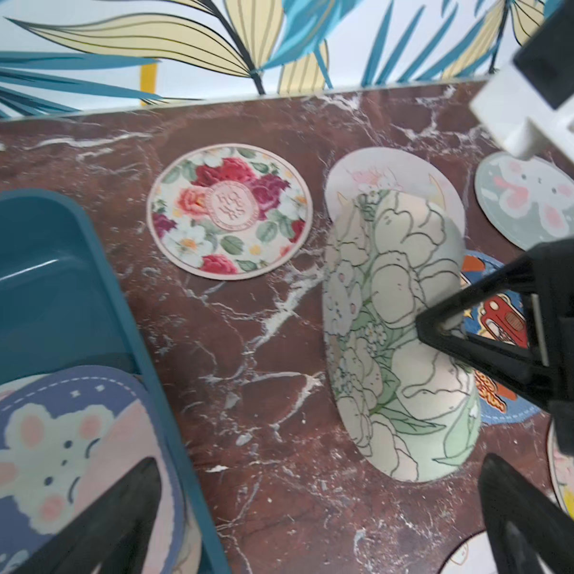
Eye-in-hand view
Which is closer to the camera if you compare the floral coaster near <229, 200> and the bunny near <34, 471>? The bunny.
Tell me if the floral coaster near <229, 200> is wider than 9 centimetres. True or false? True.
